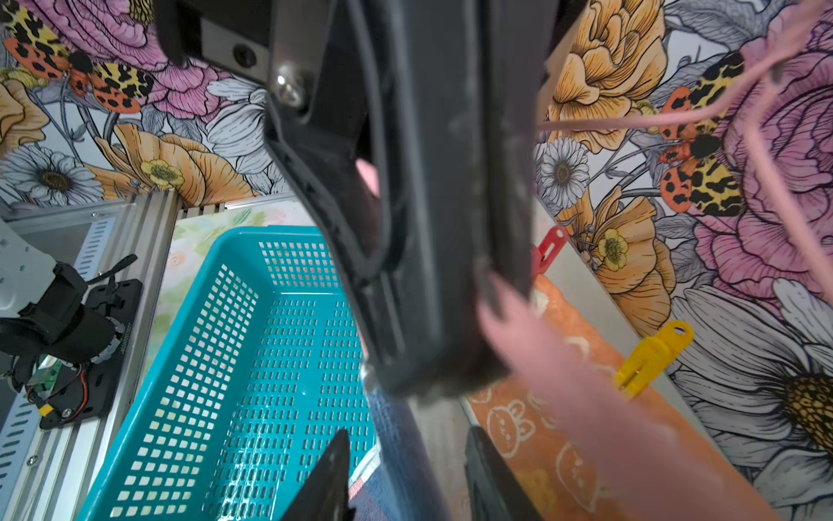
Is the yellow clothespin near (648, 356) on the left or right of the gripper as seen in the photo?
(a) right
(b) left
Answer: (a)
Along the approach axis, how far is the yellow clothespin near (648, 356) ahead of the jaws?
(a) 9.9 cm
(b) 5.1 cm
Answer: (b)
